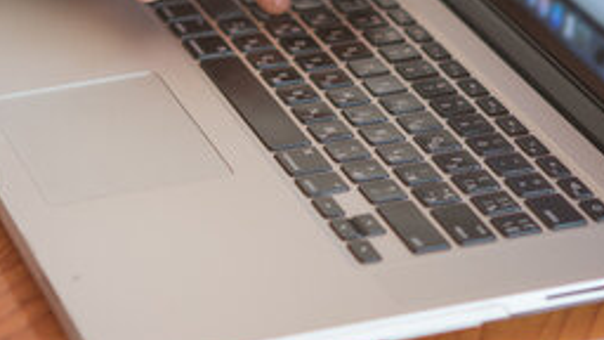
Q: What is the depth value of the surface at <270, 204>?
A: 89.4 centimeters.
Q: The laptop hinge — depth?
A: 95.6 centimeters.
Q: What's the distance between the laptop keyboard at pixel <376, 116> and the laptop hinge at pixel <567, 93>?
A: 8.5 centimeters.
